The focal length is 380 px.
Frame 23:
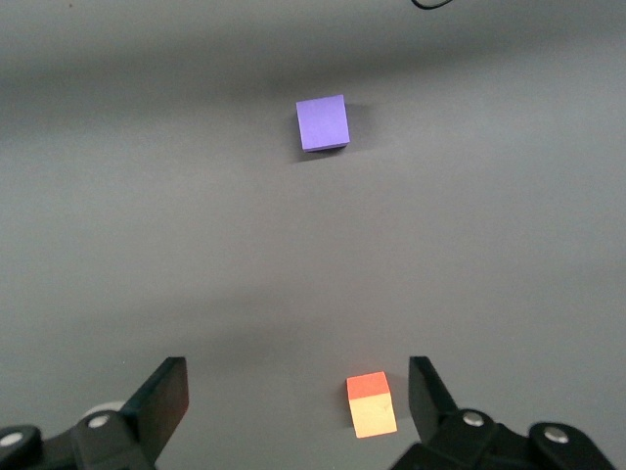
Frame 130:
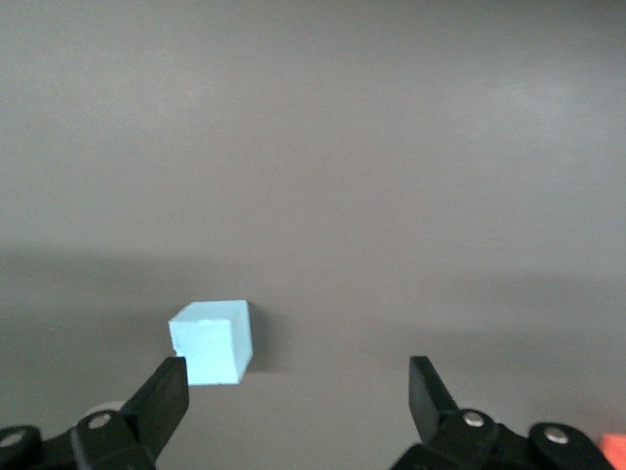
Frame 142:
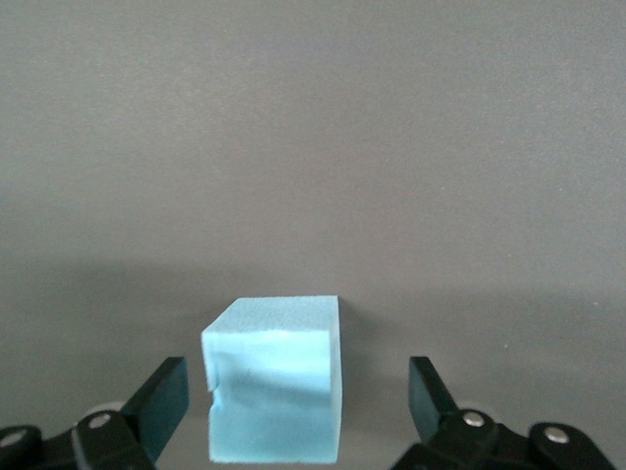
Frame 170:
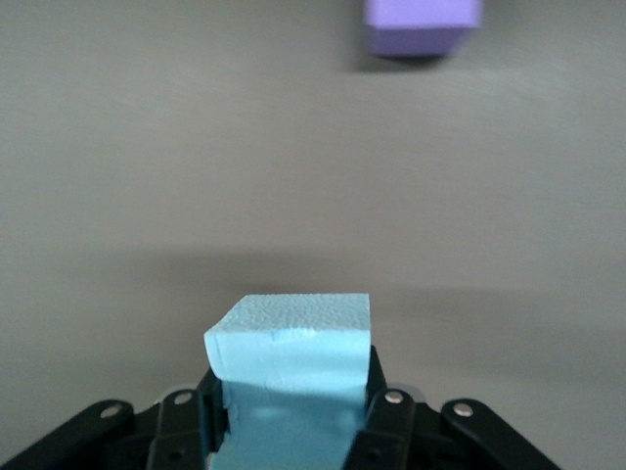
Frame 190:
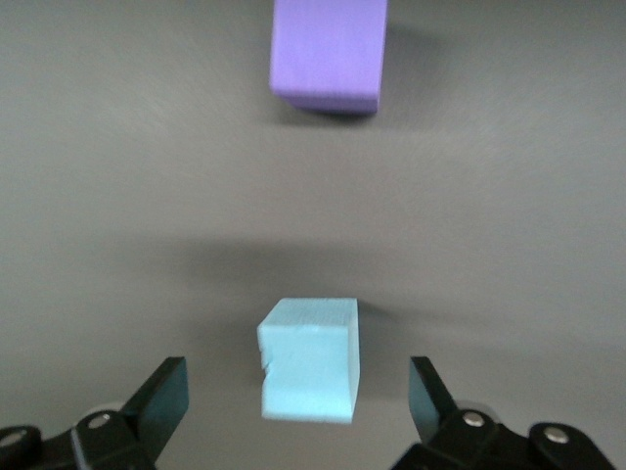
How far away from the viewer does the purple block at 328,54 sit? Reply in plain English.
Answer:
The camera sees the purple block at 328,54 at a depth of 8.0 inches.
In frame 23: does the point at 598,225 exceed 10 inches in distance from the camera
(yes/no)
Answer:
yes
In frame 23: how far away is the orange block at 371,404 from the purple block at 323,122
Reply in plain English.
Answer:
Between the purple block at 323,122 and the orange block at 371,404, the distance is 15.6 inches.
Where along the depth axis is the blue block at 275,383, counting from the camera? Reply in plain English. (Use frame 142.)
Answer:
Seen from the camera, the blue block at 275,383 lies at a depth of 6.4 inches.
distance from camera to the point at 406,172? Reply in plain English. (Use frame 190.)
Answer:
The estimated depth of the point at 406,172 from the camera is 10.4 inches.
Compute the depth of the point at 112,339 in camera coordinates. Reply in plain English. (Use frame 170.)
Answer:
Measured from the camera, the point at 112,339 is 14.1 inches away.
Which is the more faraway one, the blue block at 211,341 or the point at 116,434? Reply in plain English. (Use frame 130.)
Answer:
In terms of distance to the camera, between the blue block at 211,341 and the point at 116,434 the larger belongs to the blue block at 211,341.
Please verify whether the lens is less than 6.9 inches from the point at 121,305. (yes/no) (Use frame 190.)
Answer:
no
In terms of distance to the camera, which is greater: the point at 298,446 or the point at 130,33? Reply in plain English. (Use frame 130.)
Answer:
When the point at 298,446 and the point at 130,33 are compared by camera distance, the farther is the point at 298,446.
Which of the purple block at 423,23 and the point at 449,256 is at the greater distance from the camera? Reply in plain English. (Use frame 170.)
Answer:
From the camera's viewpoint, the farther of the purple block at 423,23 and the point at 449,256 is the point at 449,256.
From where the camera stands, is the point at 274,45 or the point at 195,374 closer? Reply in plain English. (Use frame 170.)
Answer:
Between the point at 274,45 and the point at 195,374, the one more in the foreground is the point at 274,45.
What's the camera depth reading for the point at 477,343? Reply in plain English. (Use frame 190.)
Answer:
Measured from the camera, the point at 477,343 is 10.8 inches away.
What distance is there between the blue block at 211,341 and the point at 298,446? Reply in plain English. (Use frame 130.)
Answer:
The distance of the blue block at 211,341 from the point at 298,446 is about 7.1 inches.
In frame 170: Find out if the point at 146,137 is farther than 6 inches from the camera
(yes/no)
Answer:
yes
